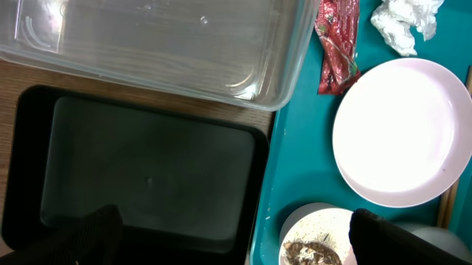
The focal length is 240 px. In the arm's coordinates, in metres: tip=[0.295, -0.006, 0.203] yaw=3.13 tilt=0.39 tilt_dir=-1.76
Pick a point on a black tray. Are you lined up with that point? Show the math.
Black tray: pixel (171, 165)
Spot straight below the gripper: (224, 146)
Gap right in the image ≈ -0.067 m
Gap up in the image ≈ -0.024 m
Image right, in the arm's axes = (cos(yaw), sin(yaw)) = (cos(3.13), sin(3.13)) = (-1.000, 0.012)
Image up, in the arm's axes = (-sin(yaw), cos(yaw)) = (-0.012, -1.000)
Move = gap right × image right + gap up × image up = -0.067 × (-1.000, 0.012) + (-0.024) × (-0.012, -1.000) = (0.067, 0.023) m
Goal = tip + move = (0.295, -0.006) + (0.067, 0.023) = (0.362, 0.017) m
Length of the move = √(0.067² + 0.023²) = 0.071 m
Lined up (within 0.02 m)? 0.071 ≥ 0.02, so no
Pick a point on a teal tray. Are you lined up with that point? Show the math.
Teal tray: pixel (304, 180)
Spot straight below the gripper: (224, 146)
Gap right in the image ≈ 0.106 m
Gap up in the image ≈ -0.045 m
Image right, in the arm's axes = (cos(yaw), sin(yaw)) = (cos(3.13), sin(3.13)) = (-1.000, 0.012)
Image up, in the arm's axes = (-sin(yaw), cos(yaw)) = (-0.012, -1.000)
Move = gap right × image right + gap up × image up = 0.106 × (-1.000, 0.012) + (-0.045) × (-0.012, -1.000) = (-0.105, 0.046) m
Goal = tip + move = (0.295, -0.006) + (-0.105, 0.046) = (0.190, 0.040) m
Length of the move = √((-0.105)² + 0.046²) = 0.115 m
Lined up (within 0.02 m)? 0.115 ≥ 0.02, so no
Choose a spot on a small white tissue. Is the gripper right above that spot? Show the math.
Small white tissue: pixel (399, 14)
Spot straight below the gripper: (224, 146)
Gap right in the image ≈ 0.197 m
Gap up in the image ≈ 0.155 m
Image right, in the arm's axes = (cos(yaw), sin(yaw)) = (cos(3.13), sin(3.13)) = (-1.000, 0.012)
Image up, in the arm's axes = (-sin(yaw), cos(yaw)) = (-0.012, -1.000)
Move = gap right × image right + gap up × image up = 0.197 × (-1.000, 0.012) + 0.155 × (-0.012, -1.000) = (-0.199, -0.153) m
Goal = tip + move = (0.295, -0.006) + (-0.199, -0.153) = (0.096, -0.159) m
Length of the move = √((-0.199)² + (-0.153)²) = 0.251 m
Lined up (within 0.02 m)? 0.251 ≥ 0.02, so no
